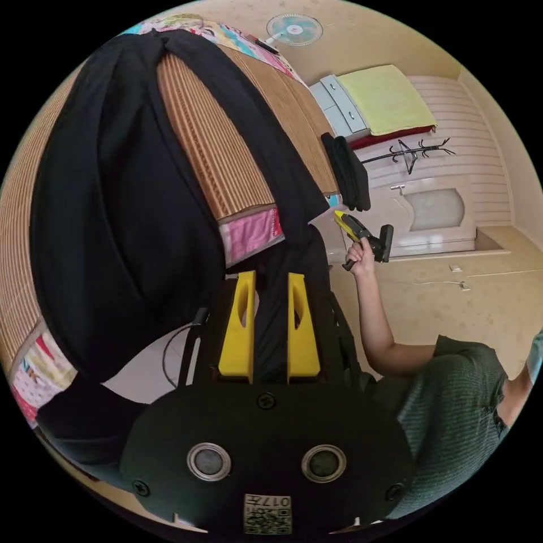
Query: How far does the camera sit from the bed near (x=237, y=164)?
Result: 22.7 cm.
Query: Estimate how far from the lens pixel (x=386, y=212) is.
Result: 153.9 cm.
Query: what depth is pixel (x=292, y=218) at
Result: 31.0 cm.
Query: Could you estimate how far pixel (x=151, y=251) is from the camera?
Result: 14.2 cm.
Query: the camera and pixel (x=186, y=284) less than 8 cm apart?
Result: Nope.
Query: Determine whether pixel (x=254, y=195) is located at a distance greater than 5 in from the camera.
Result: Yep.
